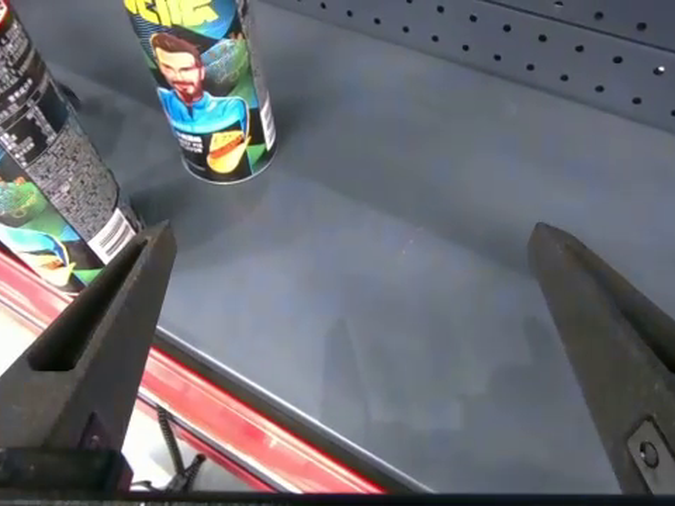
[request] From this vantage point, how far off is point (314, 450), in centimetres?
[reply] 20.3 centimetres
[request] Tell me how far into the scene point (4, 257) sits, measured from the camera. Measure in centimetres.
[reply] 26.2 centimetres
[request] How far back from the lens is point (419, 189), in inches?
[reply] 11.2 inches
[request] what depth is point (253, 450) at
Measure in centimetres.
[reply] 20.4 centimetres
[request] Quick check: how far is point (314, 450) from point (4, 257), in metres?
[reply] 0.214 metres
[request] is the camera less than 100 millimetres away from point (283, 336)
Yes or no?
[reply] no
